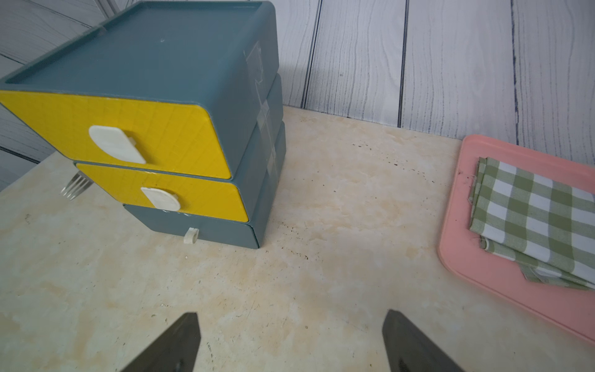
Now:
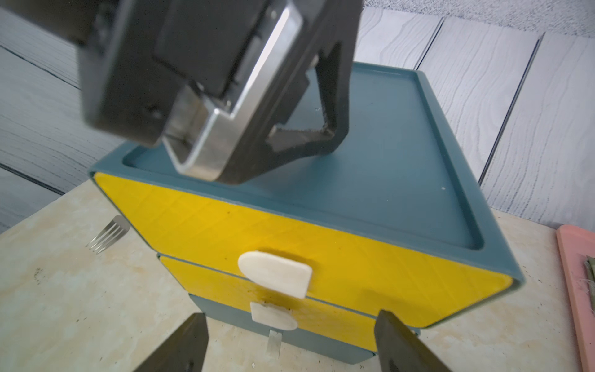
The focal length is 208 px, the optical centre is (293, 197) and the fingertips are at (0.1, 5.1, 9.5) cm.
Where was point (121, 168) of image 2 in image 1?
[4, 85]
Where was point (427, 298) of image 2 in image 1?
[199, 143]
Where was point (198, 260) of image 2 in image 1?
[93, 158]
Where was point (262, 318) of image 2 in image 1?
[157, 202]
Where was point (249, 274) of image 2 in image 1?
[107, 151]
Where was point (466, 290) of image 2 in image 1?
[201, 127]
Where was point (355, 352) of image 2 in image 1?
[242, 230]
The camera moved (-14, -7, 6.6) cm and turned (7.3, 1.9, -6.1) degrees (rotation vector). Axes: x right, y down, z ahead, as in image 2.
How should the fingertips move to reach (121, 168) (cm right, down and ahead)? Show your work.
Same point in image 1: (4, 85)
Lens distortion: small
With the camera's turn undone = (4, 85) rotated by (-7.3, -1.9, 6.1) degrees = (16, 84)
Parallax in x = 16 - 121 = -105 px
Pixels from centre = 16 - 293 = -277 px
Depth = (focal length * move right - pixels from centre * move ahead) / parallax = (208 * (-14) - (-277) * 6.6) / (-105) = (-2912 - (-1828.2)) / (-105) = -1083.8 / (-105) = 10.3 cm
Right of the camera = (x - centre x) * depth / focal length = (121 - 293) * 10.3 / 208 = -8.5 cm
Down from the camera = (y - centre y) * depth / focal length = (168 - 197) * 10.3 / 208 = -1.4 cm
From the fingertips = (right, down, depth) - fingertips = (-8.5, -1.4, 10.3) - (0.1, 5.1, 9.5) = (-8.6, -6.5, 0.8) cm
Between the fingers? no
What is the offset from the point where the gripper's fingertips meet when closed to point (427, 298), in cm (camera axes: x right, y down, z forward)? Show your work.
Same point in image 1: (199, 143)
Lens distortion: small
With the camera's turn undone = (199, 143) rotated by (-7.3, -1.9, 6.1) degrees = (198, 160)
Parallax in x = 198 - 427 = -229 px
Pixels from centre = 198 - 293 = -95 px
Depth = (focal length * move right - pixels from centre * move ahead) / parallax = (208 * (-14) - (-95) * 6.6) / (-229) = (-2912 - (-627)) / (-229) = -2285 / (-229) = 10.0 cm
Right of the camera ≈ 6.4 cm
Down from the camera ≈ 4.5 cm
From the fingertips = (right, down, depth) - fingertips = (6.4, 4.5, 10.0) - (0.1, 5.1, 9.5) = (6.3, -0.6, 0.5) cm
Between the fingers? no
